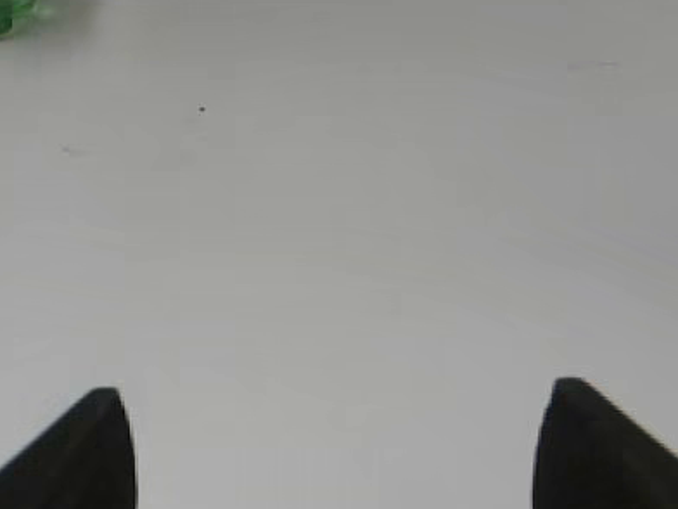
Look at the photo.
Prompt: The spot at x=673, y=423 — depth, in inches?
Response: About 14.4 inches

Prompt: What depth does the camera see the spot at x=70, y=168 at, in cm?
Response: About 45.4 centimetres

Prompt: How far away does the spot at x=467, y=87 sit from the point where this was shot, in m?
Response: About 0.496 metres

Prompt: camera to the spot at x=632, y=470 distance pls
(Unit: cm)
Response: About 9.3 centimetres

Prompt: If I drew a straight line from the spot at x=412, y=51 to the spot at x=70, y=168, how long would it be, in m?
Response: About 0.211 metres

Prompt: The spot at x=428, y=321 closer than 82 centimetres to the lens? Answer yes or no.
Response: Yes

